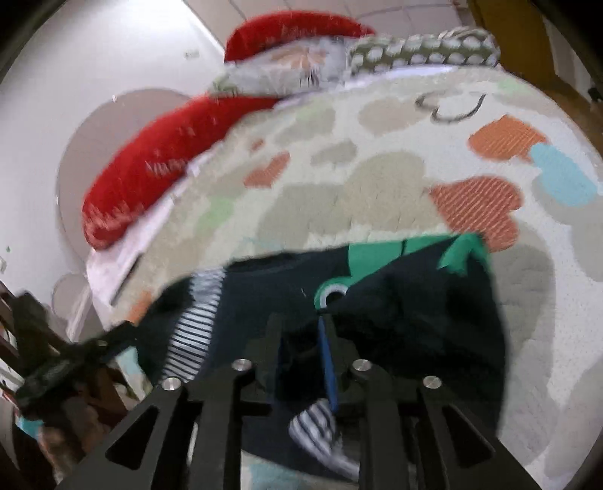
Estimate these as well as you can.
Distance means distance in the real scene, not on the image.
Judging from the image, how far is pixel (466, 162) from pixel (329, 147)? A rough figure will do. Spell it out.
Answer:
nineteen centimetres
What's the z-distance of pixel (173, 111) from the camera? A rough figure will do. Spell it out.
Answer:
sixty centimetres
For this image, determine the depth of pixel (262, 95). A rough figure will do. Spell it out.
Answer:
fifty-seven centimetres
